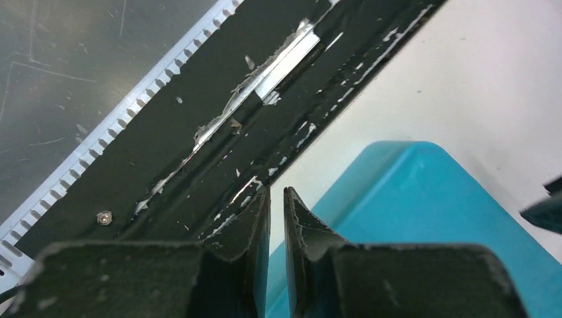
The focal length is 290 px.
Question: Camera-to-point 535,28 range?
Answer: Measured from the camera, point 535,28 is 10.1 inches away.

Question: Is point 307,228 nearer the camera than point 220,52, or is it the reverse?
Answer: For point 307,228 versus point 220,52, closer to the camera is point 307,228.

Question: Let me know the depth of point 551,126.
Answer: Point 551,126 appears at a camera distance of 10.4 inches.

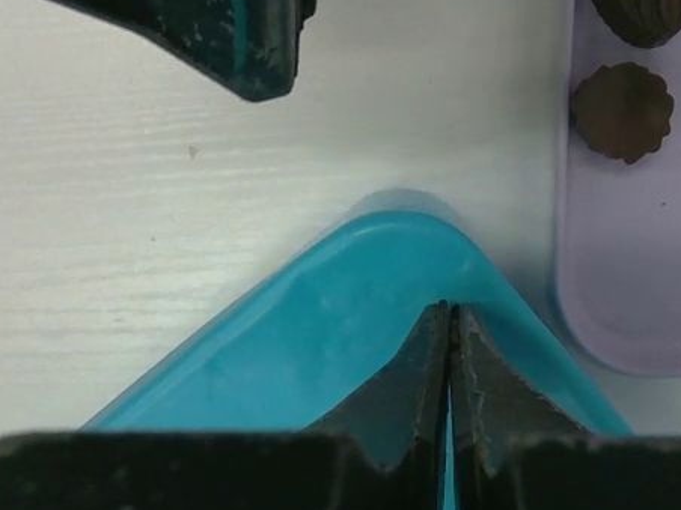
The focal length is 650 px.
Question: Camera-to-point 119,85 range?
Answer: Measured from the camera, point 119,85 is 8.2 inches away.

Question: Is point 178,30 nearer the camera than point 256,360, or is it the reverse?
Answer: For point 178,30 versus point 256,360, closer to the camera is point 178,30.

Question: Let me know the depth of point 422,336.
Answer: Point 422,336 appears at a camera distance of 4.6 inches.

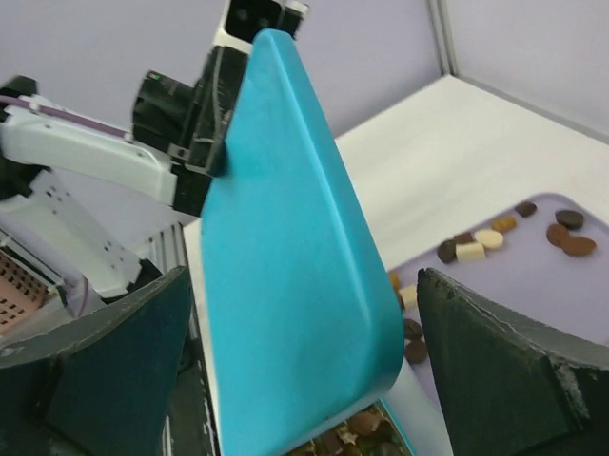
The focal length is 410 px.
Question: Camera-to-point 587,85 range?
Answer: Measured from the camera, point 587,85 is 24.5 inches away.

Question: Is point 90,45 nearer the camera than point 3,304, or is it the reverse?
Answer: For point 90,45 versus point 3,304, closer to the camera is point 90,45.

Question: Let me know the depth of point 367,158.
Answer: Point 367,158 appears at a camera distance of 32.8 inches.

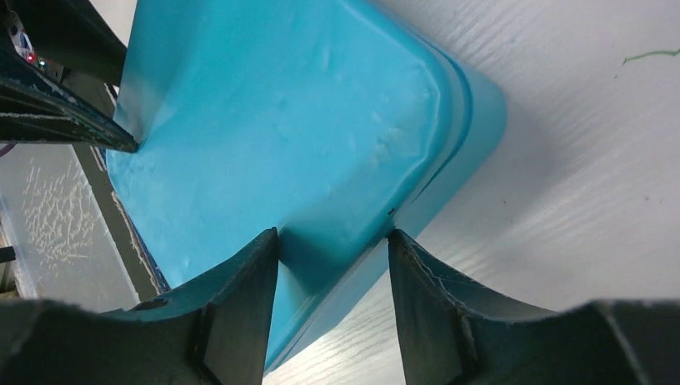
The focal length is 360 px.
Question: Camera-to-point 542,100 range?
Answer: Measured from the camera, point 542,100 is 5.7 inches away.

Question: Is point 224,317 nearer the camera than point 192,66, or is it the reverse?
Answer: For point 224,317 versus point 192,66, closer to the camera is point 224,317.

Question: Let me know the depth of point 392,342.
Answer: Point 392,342 appears at a camera distance of 8.0 inches.

